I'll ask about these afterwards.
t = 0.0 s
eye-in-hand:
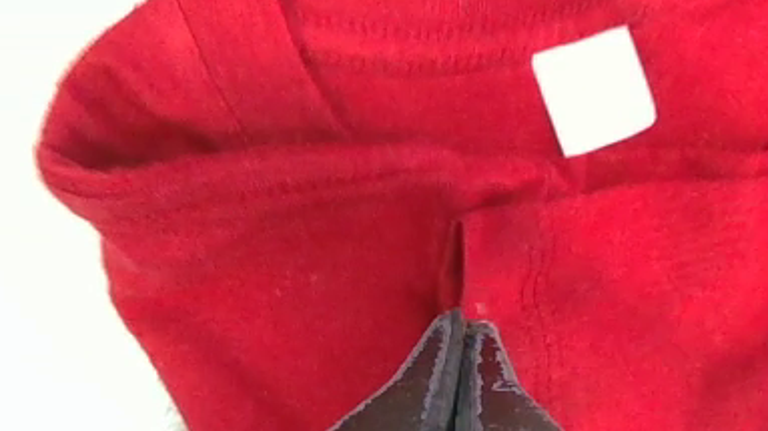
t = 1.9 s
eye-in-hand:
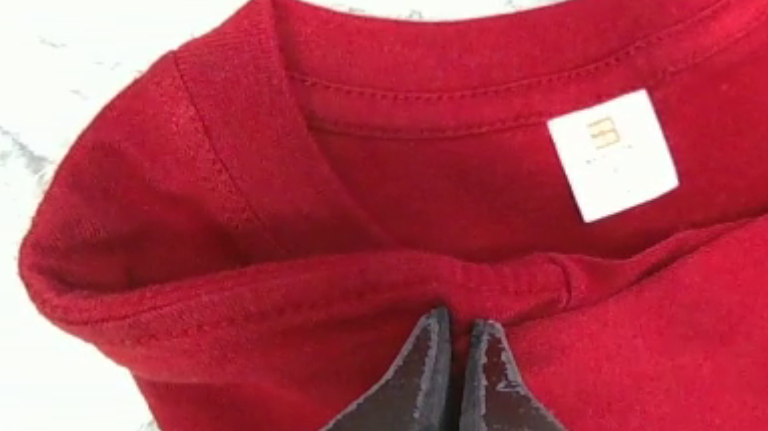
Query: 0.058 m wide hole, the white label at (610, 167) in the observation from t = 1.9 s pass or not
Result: Yes.
